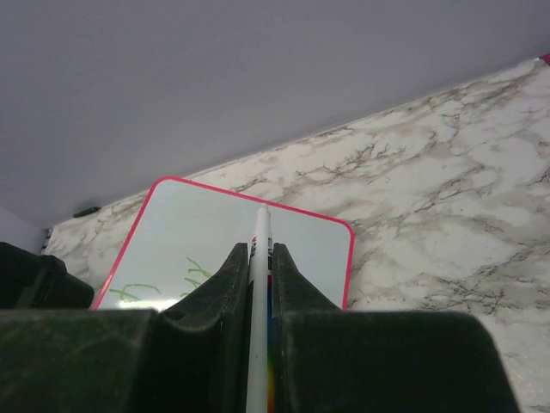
### What distance is there between the whiteboard at (215, 228) and the white marker at (259, 232)?
1: 318 mm
2: 1024 mm
3: 177 mm
4: 571 mm
1

### Is the whiteboard at (215, 228) at less than 800 mm from the camera?
1: No
2: Yes
2

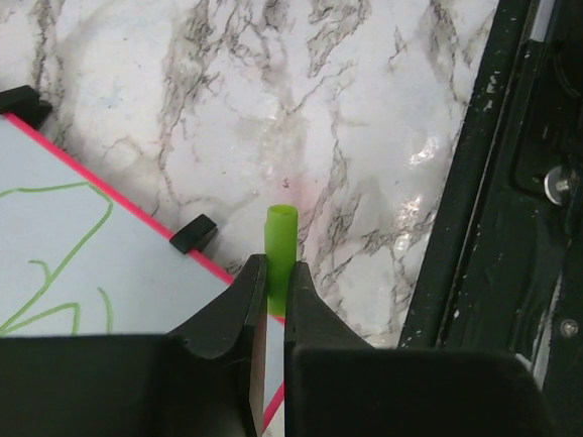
### What distance is there between the short green tube at (281, 229) and the surface at (27, 328)?
1: 35 mm
2: 74 mm
3: 158 mm
3

### Is the short green tube at (281, 229) at less than 300 mm from the camera?
1: Yes
2: No
1

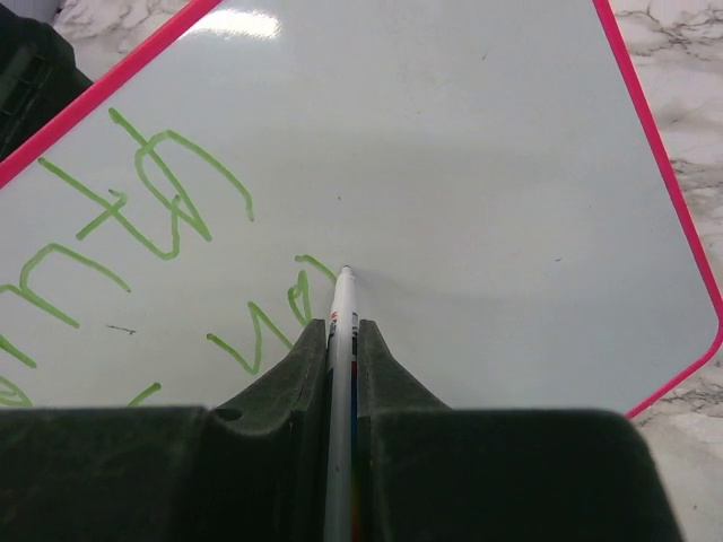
### What distance is there between the surface at (173, 285) and the marker at (342, 296)?
1: 17 mm
2: 68 mm
3: 34 mm
2

### Is the marker at (342, 296) at less than 300 mm from the camera?
1: Yes
2: No
1

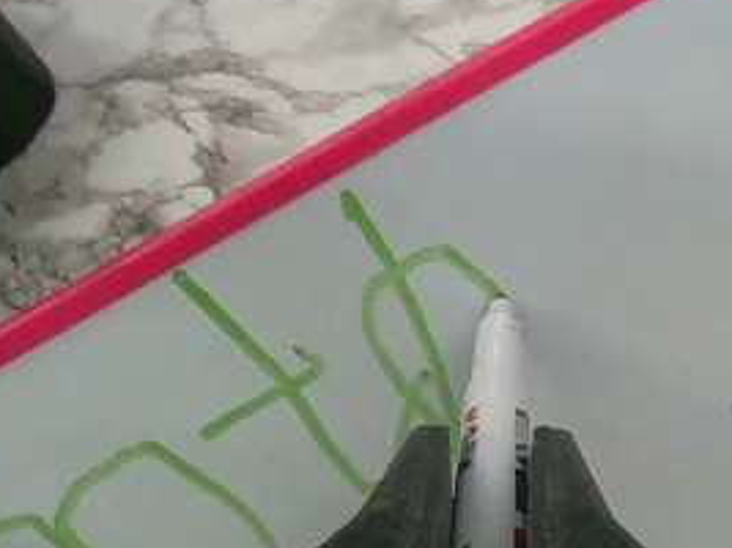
### What distance is there between the surface at (393, 437) and the surface at (494, 428)?
1: 113 mm
2: 224 mm
3: 29 mm
4: 57 mm
4

### Is the thin green handwritten lettering at (250, 406) at less than 130 mm from the camera?
1: Yes
2: No
2

